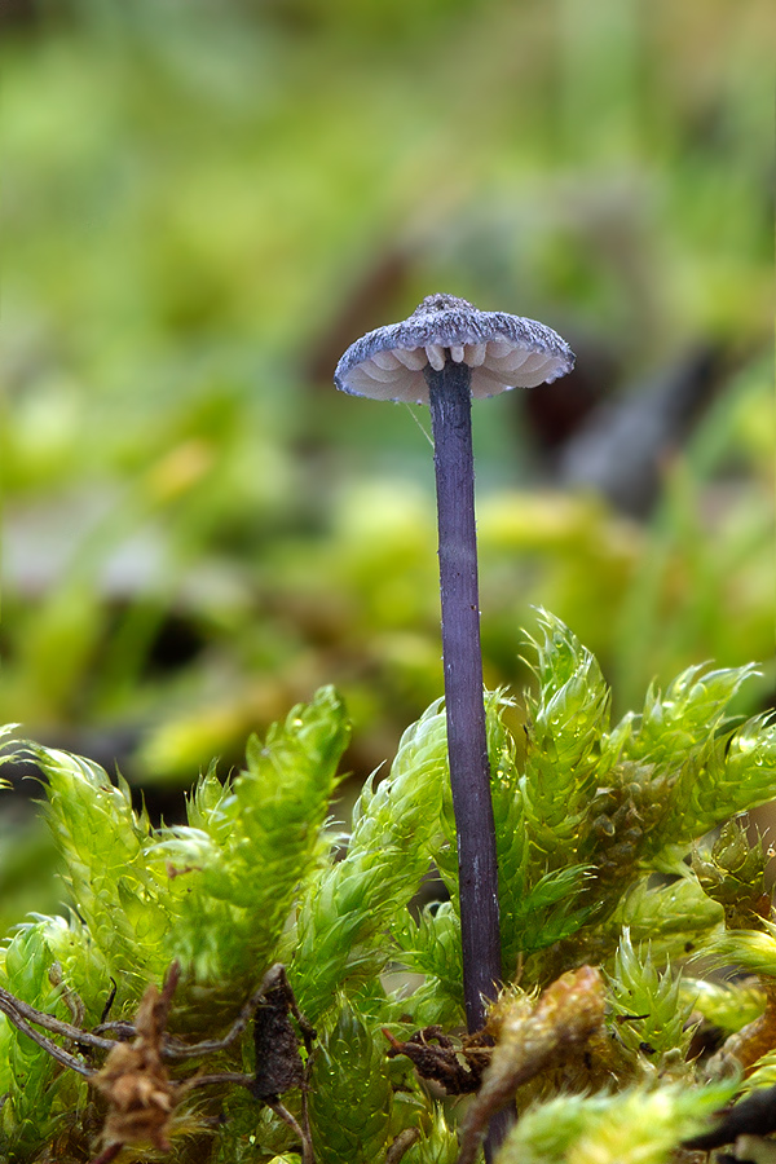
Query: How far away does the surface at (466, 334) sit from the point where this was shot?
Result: 8.6 centimetres
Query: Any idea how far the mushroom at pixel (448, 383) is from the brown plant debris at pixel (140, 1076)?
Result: 4.1 centimetres
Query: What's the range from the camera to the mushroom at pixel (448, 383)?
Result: 9.2 centimetres
